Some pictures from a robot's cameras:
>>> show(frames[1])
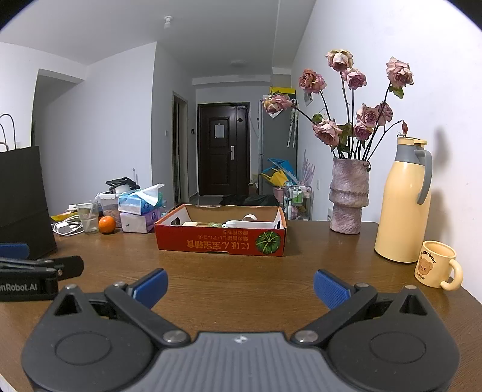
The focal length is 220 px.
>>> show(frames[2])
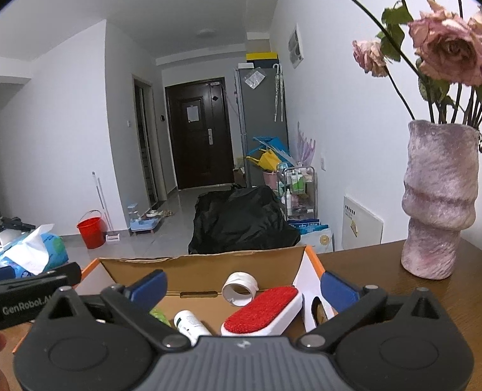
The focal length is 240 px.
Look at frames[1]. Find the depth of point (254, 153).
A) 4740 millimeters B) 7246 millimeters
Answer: A)
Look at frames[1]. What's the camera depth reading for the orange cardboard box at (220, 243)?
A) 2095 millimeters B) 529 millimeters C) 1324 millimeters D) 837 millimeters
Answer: B)
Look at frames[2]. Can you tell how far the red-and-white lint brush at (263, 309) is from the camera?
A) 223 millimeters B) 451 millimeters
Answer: A)
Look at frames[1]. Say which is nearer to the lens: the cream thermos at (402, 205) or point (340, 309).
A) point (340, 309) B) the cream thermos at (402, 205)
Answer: A)
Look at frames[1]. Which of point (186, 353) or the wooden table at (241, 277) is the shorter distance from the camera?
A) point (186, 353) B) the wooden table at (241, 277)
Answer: A)
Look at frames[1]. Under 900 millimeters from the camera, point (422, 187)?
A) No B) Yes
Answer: B)
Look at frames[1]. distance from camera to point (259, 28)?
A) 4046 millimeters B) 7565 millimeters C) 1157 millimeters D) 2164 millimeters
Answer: D)
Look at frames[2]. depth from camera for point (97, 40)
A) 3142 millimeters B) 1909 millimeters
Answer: B)
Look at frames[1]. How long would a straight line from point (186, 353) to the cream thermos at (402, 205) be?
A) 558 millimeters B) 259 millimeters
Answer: A)
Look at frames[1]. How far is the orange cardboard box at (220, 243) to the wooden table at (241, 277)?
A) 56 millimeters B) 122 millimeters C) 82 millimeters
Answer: B)
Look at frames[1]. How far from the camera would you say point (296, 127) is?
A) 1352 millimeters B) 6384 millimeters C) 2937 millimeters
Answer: C)
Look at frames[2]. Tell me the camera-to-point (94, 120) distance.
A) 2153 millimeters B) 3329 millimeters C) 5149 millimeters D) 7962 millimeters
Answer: A)
